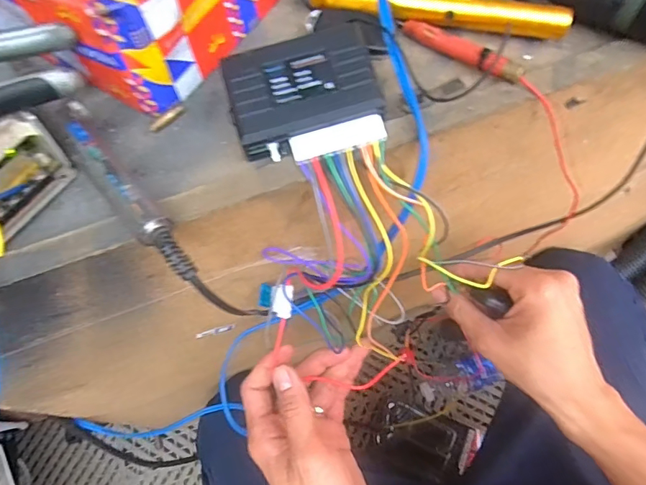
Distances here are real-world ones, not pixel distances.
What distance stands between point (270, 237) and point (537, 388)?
9.24 inches

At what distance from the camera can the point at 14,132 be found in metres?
0.245

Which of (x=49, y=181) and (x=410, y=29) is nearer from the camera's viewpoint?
(x=49, y=181)

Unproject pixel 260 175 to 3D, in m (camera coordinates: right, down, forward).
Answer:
(-0.036, -0.039, 0.266)

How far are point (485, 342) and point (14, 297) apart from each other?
333 mm

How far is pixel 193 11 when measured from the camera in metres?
0.271

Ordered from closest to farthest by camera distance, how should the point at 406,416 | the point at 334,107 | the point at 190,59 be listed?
1. the point at 334,107
2. the point at 190,59
3. the point at 406,416

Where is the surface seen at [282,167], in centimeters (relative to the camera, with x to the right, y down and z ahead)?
(-2.3, -4.3, 26.6)

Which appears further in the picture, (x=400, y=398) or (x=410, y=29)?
(x=400, y=398)

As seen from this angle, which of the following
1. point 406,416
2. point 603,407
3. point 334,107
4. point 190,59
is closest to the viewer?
point 334,107

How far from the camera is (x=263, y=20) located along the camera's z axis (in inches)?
12.97

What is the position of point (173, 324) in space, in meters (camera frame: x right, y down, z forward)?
(-0.123, 0.067, 0.383)

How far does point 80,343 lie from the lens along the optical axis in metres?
0.353

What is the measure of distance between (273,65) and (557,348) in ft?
0.939

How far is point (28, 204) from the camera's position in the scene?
263 millimetres

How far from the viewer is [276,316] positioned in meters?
0.368

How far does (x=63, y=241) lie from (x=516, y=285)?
0.312 m

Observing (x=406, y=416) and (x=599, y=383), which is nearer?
(x=599, y=383)

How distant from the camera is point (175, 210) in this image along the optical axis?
25.7cm

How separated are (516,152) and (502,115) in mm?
63

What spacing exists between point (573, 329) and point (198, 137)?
0.307 metres

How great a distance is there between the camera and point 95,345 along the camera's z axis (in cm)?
36.7

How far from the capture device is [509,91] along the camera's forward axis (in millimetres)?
279
